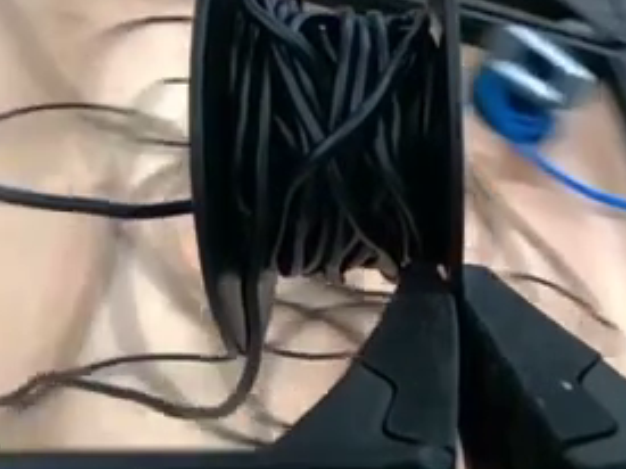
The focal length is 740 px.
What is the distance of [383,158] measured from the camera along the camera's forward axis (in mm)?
110

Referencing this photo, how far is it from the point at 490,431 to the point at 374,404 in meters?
0.022

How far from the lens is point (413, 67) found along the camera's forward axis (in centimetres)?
11.3

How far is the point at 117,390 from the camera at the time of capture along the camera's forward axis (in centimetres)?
27.3

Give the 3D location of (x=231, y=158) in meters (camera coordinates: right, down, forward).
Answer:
(-0.012, -0.012, 0.112)

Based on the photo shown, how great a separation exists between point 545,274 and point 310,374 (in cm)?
14.0

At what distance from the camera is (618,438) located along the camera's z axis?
0.192 feet

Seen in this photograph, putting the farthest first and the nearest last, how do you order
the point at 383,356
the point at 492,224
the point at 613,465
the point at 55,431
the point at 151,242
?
the point at 492,224
the point at 151,242
the point at 55,431
the point at 383,356
the point at 613,465

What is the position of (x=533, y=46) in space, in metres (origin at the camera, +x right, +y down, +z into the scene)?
(0.131, -0.111, 0.419)

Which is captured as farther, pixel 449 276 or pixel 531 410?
pixel 449 276

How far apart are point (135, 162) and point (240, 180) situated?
0.759 ft

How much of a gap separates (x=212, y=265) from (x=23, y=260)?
201 mm

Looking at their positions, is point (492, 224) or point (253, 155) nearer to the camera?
point (253, 155)

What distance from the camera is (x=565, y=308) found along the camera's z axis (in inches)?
13.98

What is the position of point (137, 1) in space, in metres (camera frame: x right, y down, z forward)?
(-0.093, -0.125, 0.393)

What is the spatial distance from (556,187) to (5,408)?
0.293 metres

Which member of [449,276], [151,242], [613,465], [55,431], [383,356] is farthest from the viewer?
[151,242]

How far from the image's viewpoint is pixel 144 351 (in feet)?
0.930

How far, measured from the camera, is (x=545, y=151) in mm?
420

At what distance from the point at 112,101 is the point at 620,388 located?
12.42 inches

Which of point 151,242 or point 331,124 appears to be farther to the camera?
point 151,242

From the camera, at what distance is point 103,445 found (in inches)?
10.26

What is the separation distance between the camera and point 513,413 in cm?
7.1
